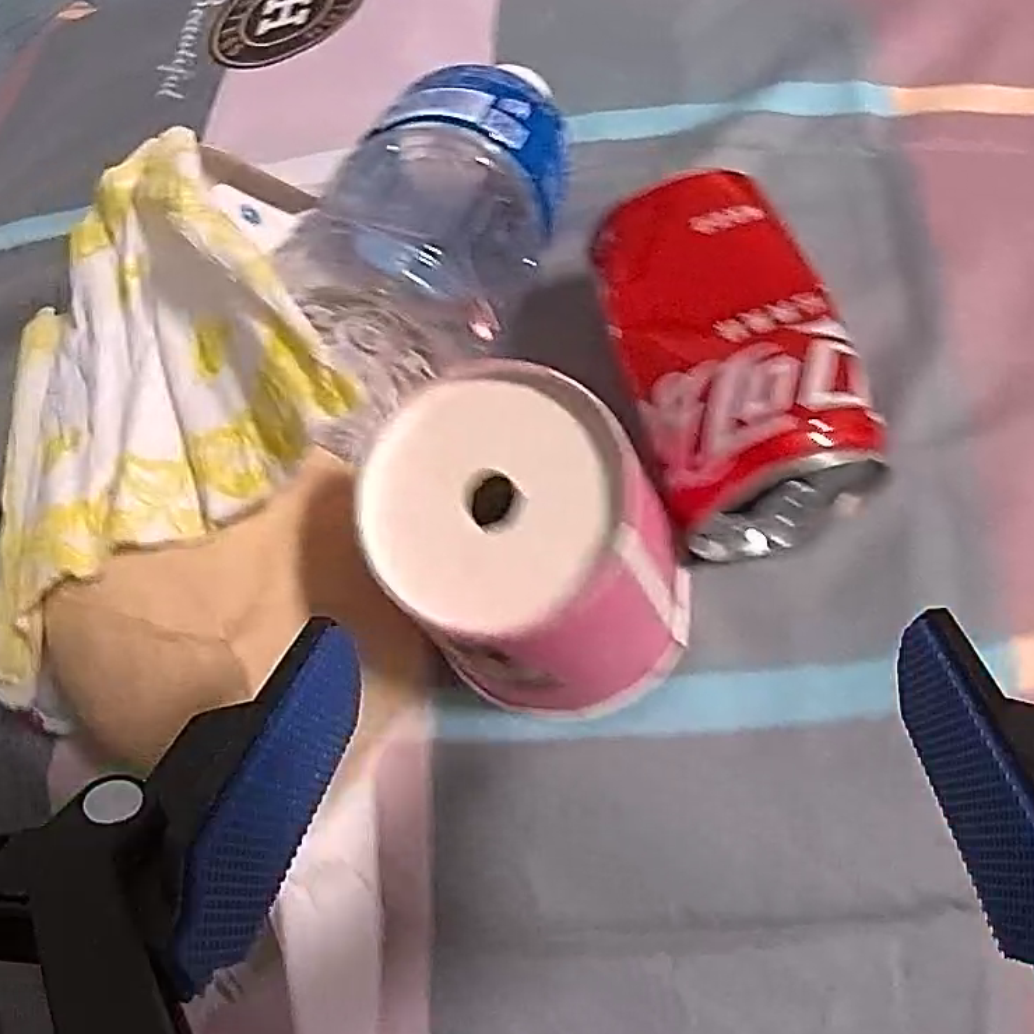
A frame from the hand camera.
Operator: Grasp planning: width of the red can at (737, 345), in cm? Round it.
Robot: Around 6cm across.
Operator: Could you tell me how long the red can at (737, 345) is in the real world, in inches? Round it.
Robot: It's about 4in long.
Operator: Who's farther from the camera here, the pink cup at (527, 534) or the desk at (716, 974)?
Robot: That would be the desk.
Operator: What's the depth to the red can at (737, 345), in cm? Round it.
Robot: Somewhere near 21cm.
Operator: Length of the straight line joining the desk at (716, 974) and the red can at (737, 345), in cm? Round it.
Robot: It's about 16cm.
